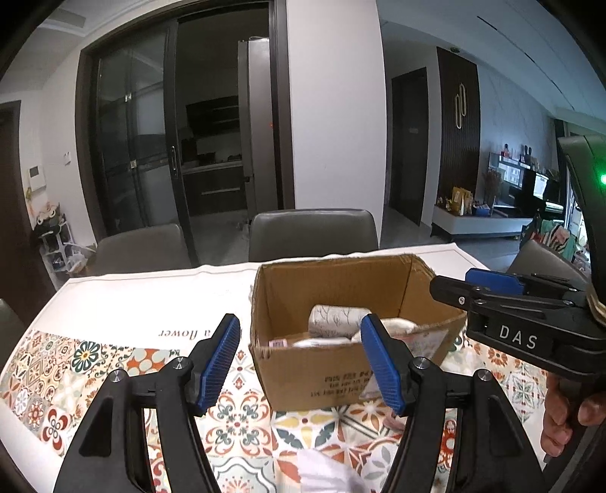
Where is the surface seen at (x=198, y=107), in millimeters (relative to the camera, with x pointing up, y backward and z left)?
(2141, -2591, 1458)

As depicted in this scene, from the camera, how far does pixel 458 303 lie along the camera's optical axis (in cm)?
12.1

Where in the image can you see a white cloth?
(325, 473)

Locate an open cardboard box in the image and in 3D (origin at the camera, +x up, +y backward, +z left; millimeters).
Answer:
(325, 288), at (-43, -332, -36)

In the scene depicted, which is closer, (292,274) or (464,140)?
(292,274)

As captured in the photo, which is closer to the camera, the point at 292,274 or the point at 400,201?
the point at 292,274

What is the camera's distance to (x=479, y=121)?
5.827 feet

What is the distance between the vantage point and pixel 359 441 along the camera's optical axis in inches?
8.46

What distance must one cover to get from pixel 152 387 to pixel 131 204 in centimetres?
176.4

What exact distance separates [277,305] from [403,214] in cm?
323.1

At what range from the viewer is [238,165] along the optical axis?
2.924 m

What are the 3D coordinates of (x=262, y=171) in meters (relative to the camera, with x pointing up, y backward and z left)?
(0.562, -1.427, 0.245)

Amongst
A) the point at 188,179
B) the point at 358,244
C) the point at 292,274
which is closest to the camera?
the point at 292,274

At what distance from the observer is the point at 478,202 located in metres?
2.115

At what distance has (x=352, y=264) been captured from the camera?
0.318 meters

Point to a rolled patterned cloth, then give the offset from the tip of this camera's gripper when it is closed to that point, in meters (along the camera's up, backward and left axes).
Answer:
(333, 321), offset (-0.050, -0.172, -0.045)

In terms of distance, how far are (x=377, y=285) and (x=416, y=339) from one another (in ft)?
0.474

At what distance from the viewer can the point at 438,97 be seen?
174.3 centimetres

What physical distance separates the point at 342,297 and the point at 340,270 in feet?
0.158

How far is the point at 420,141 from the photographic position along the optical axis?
2.343 metres
